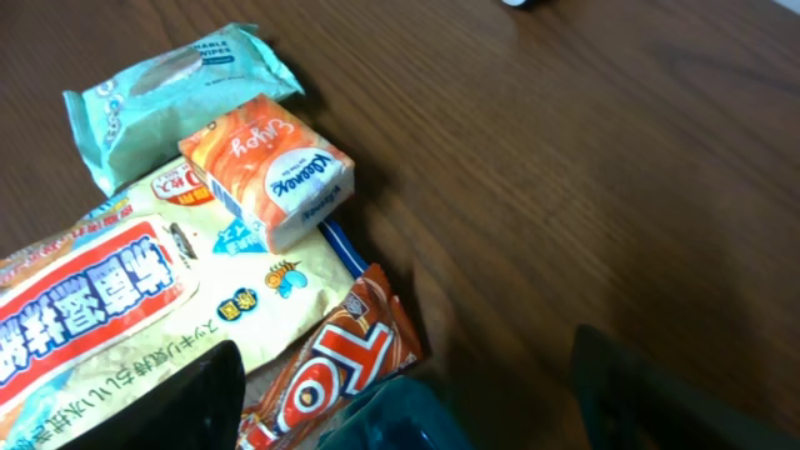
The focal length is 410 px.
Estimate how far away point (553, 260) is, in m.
0.222
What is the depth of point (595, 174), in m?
0.241
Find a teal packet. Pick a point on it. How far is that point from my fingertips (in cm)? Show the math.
Where the fingertips would meet: at (395, 372), depth ≈ 9.5 cm
Teal packet: at (145, 108), depth ≈ 21.2 cm
Forward = object depth − fingertip depth = 21.2 − 9.5 = 11.7 cm
Right of the fingertips ≈ -13.2 cm
Down from the fingertips ≈ -9.5 cm
Total distance = √(forward² + right² + down²) = √(11.7² + (-13.2)² + (-9.5)²) = 20.0 cm
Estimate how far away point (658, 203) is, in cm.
23.5
